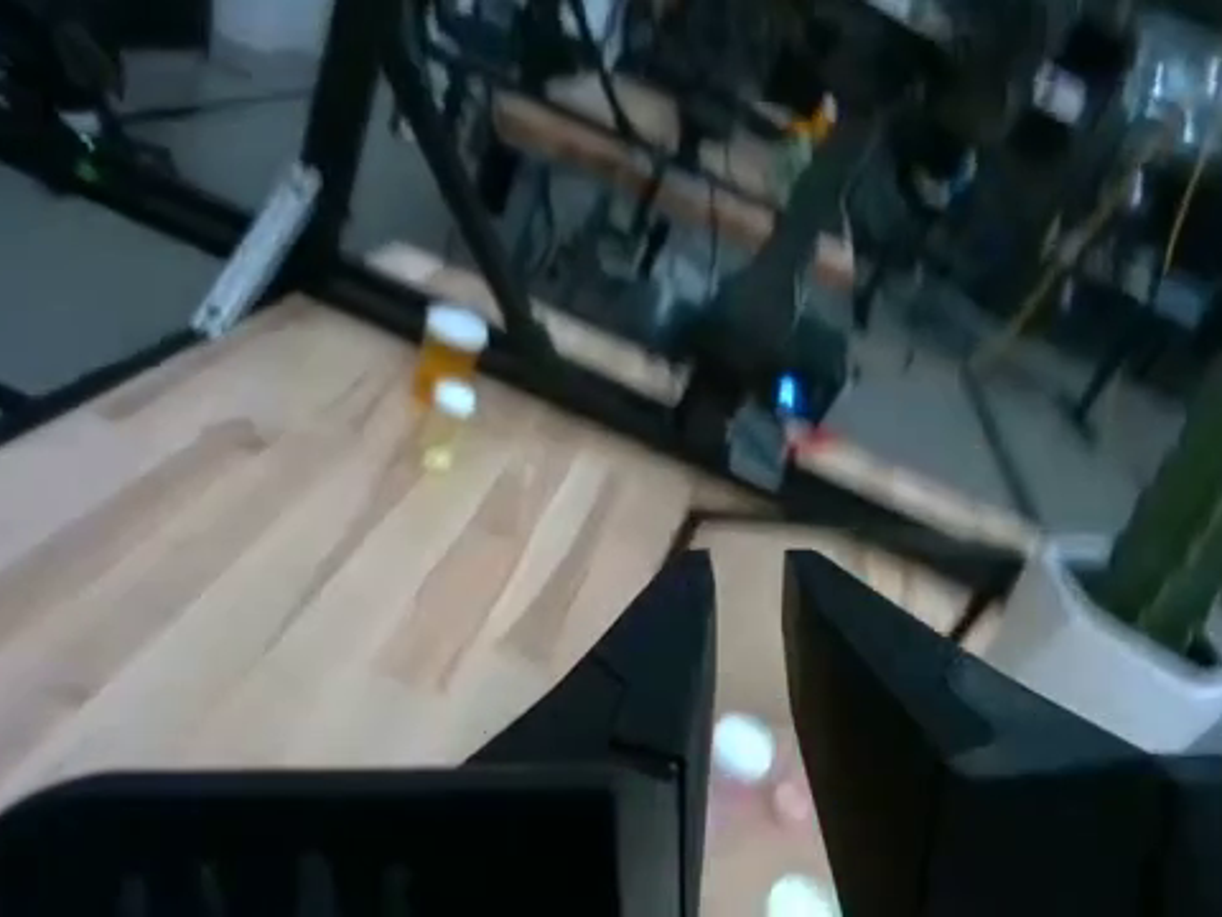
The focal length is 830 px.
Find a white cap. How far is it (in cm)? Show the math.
Location: (454, 327)
Edges: (426, 315), (487, 336)
Apparent span = sqrt((487 - 426)^2 + (336 - 315)^2) = 65 px
Real span: about 4.6 cm
Distance = focal length * real span / apparent span = 830 * 4.6 / 65 = 58.7 cm
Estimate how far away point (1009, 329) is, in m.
4.185
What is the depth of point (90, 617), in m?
0.380
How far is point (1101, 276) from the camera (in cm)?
401.5
